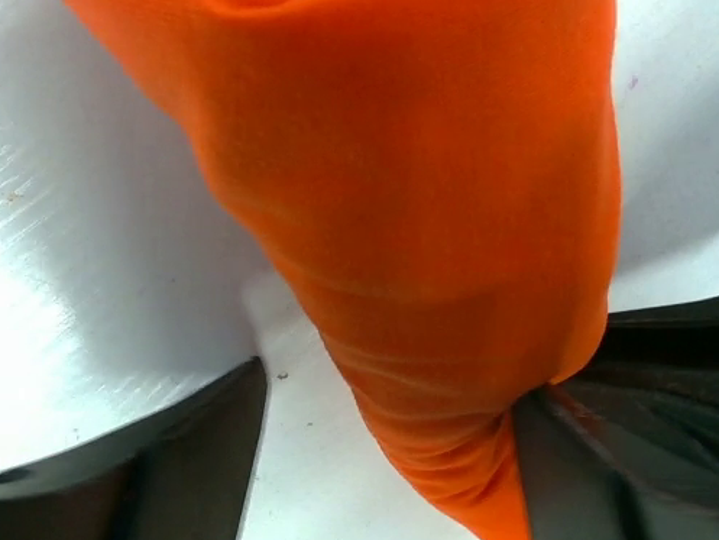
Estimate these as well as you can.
What's the horizontal offset of the orange cloth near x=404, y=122 from the tool tip in this view? (Unit: centimeters)
I'd say 0.5 cm right.
